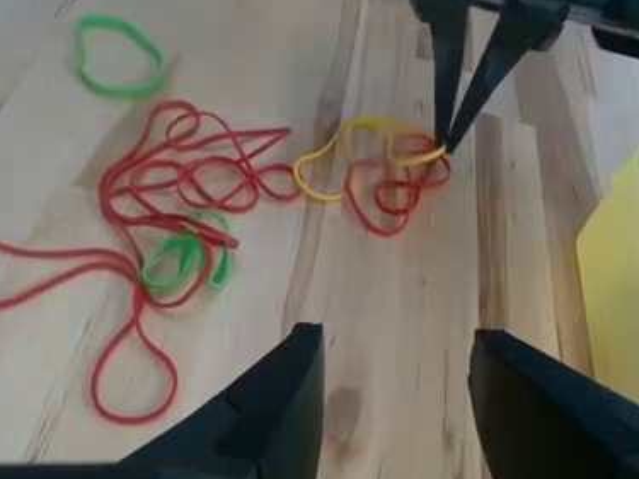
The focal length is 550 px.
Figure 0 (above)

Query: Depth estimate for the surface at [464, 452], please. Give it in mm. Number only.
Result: 238
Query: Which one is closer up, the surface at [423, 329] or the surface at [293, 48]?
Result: surface at [423, 329]
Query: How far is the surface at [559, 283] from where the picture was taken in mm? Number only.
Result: 301
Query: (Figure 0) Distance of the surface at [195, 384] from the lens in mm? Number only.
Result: 235
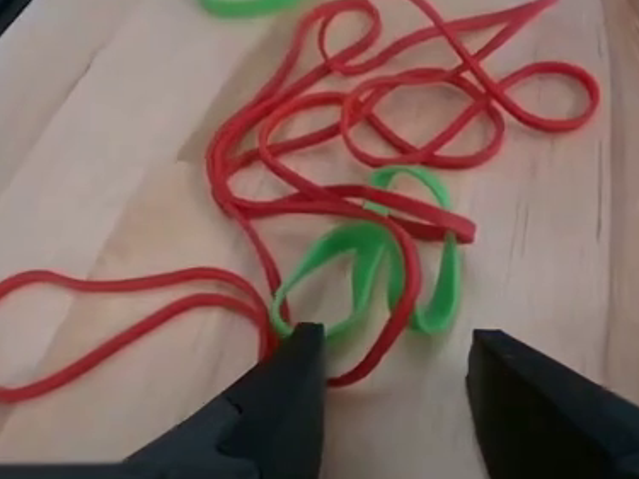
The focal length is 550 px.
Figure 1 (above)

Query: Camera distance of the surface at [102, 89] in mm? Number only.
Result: 187
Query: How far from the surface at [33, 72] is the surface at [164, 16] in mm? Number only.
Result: 50
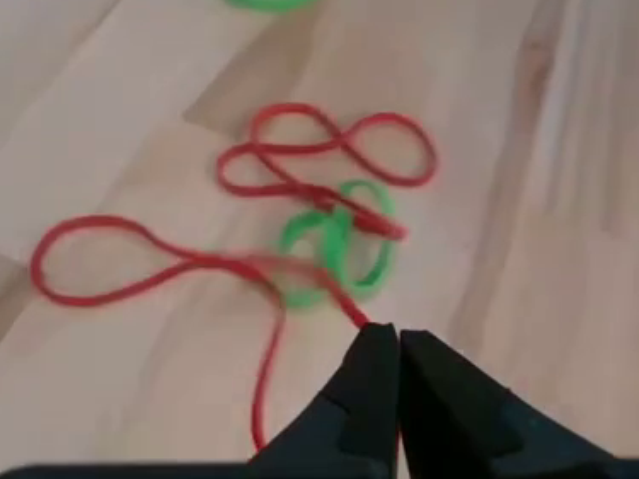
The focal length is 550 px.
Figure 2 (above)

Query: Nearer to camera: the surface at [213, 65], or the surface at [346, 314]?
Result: surface at [346, 314]
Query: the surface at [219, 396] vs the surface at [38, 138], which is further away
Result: surface at [38, 138]
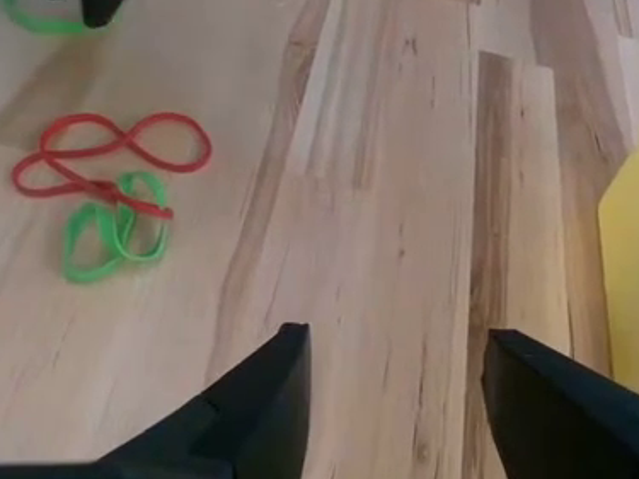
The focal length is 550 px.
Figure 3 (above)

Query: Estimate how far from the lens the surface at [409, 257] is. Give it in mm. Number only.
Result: 233
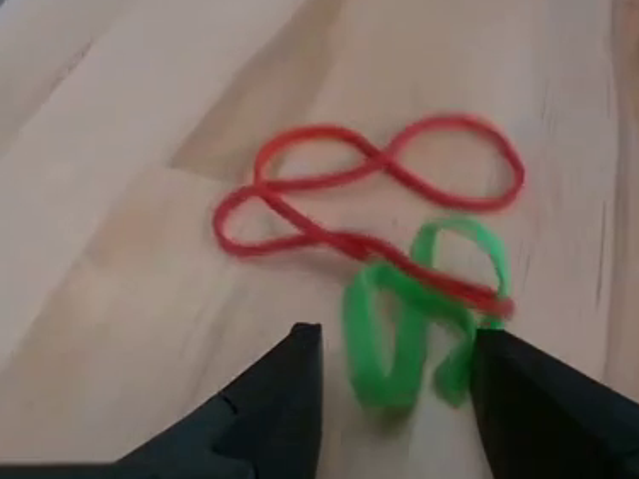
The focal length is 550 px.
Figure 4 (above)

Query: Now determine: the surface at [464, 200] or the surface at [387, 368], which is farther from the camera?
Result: surface at [464, 200]
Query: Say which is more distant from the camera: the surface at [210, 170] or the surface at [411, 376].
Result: surface at [210, 170]
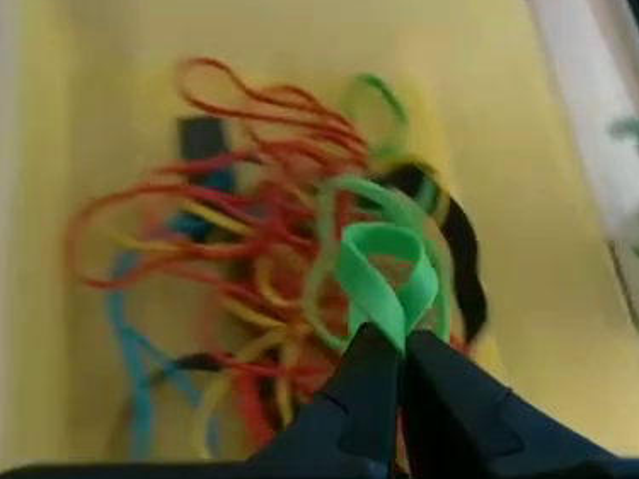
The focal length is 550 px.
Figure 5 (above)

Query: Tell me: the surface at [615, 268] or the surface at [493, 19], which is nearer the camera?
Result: surface at [615, 268]
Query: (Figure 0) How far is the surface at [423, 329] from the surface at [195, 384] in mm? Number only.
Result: 110
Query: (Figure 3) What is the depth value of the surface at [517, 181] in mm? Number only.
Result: 262
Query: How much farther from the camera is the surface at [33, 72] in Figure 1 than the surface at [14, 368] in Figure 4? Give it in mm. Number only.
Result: 79
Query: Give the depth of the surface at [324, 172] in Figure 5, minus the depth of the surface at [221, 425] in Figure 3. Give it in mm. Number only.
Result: 148
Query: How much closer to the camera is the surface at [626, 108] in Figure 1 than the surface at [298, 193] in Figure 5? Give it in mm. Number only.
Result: 69
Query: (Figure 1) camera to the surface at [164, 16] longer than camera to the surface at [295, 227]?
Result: Yes.
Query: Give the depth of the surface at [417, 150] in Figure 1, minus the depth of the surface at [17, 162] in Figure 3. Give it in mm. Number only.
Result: -91
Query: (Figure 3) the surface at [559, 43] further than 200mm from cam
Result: Yes.
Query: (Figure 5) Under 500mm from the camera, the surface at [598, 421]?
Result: Yes.
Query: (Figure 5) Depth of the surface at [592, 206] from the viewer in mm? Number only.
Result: 287
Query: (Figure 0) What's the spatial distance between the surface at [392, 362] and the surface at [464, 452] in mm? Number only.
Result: 50
